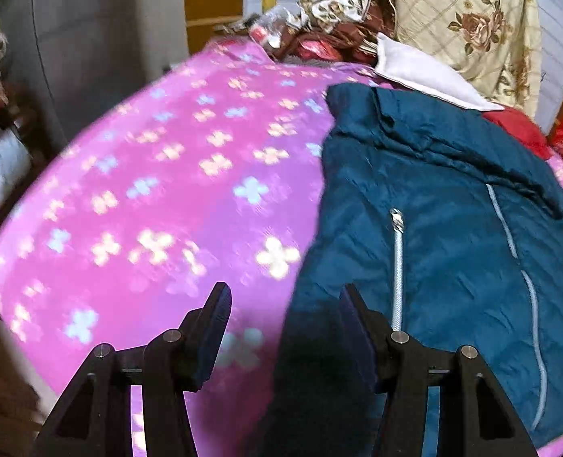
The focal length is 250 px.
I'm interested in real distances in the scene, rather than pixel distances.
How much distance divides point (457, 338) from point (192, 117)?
495 mm

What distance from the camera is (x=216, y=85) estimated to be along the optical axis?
491 mm

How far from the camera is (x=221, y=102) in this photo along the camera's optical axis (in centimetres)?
44.6

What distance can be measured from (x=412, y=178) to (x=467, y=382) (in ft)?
0.873

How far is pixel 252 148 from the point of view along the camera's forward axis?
340mm

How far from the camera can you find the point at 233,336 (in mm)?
184

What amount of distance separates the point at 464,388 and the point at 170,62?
172.5 centimetres

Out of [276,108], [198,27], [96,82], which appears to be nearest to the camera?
[276,108]

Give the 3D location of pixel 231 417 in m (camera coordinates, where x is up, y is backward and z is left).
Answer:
(-0.140, -0.142, 0.037)

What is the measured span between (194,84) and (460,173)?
56.7 centimetres

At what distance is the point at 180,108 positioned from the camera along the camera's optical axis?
0.431 m

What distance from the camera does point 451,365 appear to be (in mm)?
61

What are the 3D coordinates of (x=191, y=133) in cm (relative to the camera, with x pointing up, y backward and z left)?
(15.5, -36.9, 14.8)

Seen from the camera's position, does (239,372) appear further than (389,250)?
No

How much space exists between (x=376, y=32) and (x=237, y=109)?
0.736 m

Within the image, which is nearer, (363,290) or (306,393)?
(306,393)

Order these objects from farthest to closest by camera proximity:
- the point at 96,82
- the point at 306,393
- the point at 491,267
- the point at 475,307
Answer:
1. the point at 96,82
2. the point at 491,267
3. the point at 475,307
4. the point at 306,393

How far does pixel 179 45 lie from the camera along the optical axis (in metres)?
1.053

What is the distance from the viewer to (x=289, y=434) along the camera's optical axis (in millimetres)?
118

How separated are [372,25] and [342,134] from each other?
786mm

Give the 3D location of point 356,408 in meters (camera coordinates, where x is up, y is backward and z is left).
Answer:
(-0.117, -0.125, -0.048)

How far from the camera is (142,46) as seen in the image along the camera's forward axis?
3.507 feet

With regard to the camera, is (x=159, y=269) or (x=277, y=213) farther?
(x=277, y=213)
